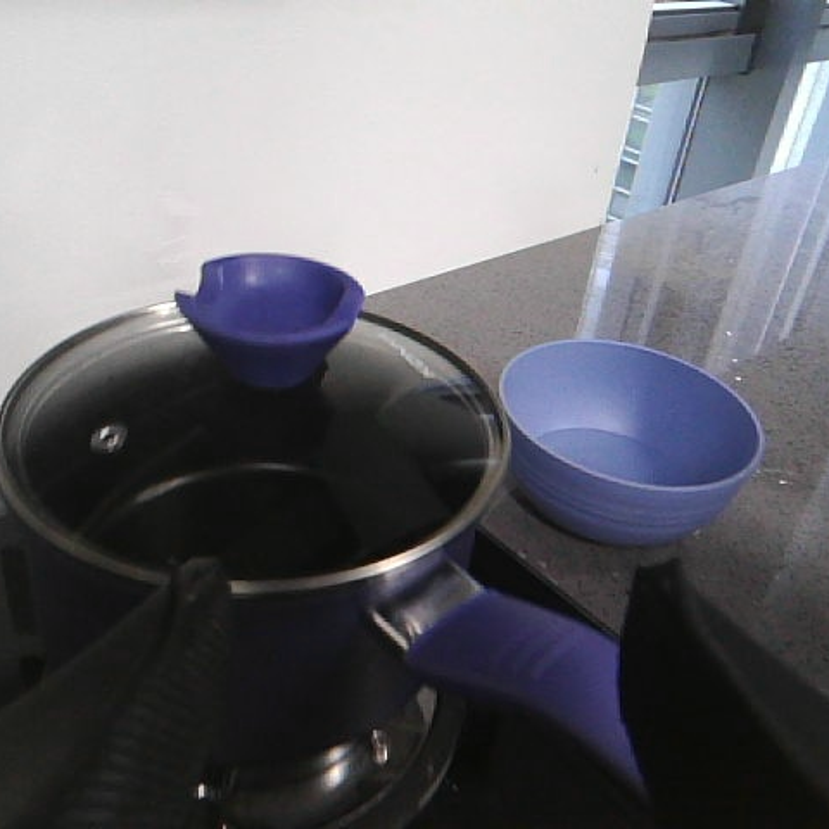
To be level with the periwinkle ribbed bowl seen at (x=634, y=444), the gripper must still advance 389 mm.
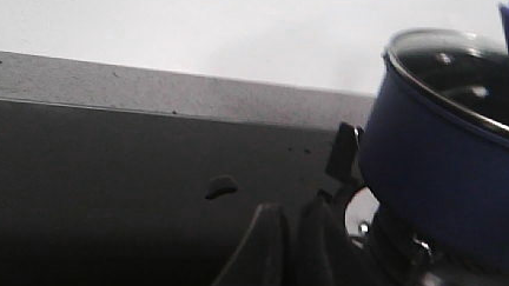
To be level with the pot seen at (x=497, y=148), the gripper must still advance 170 mm.
